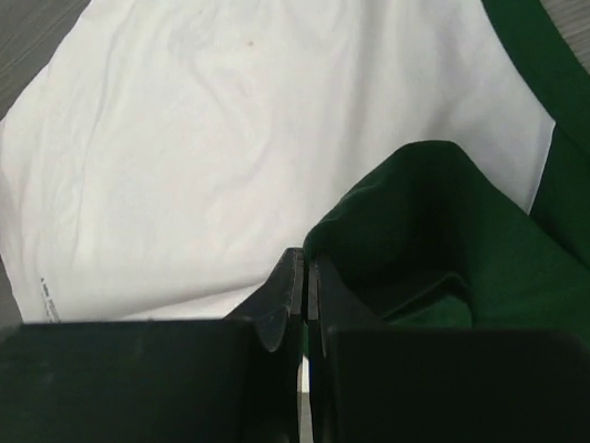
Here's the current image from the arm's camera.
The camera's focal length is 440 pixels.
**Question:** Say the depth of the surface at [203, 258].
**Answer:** Roughly 37.6 centimetres

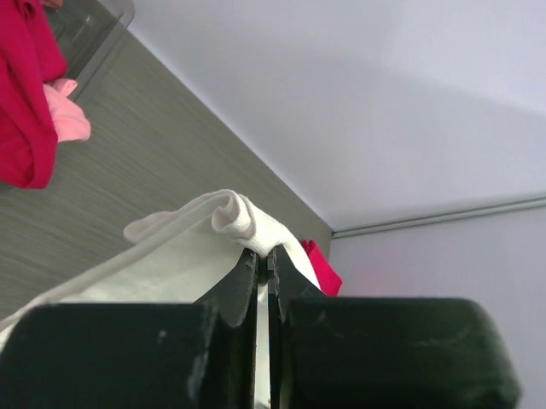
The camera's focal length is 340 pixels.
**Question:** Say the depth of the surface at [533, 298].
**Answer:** Roughly 78.2 centimetres

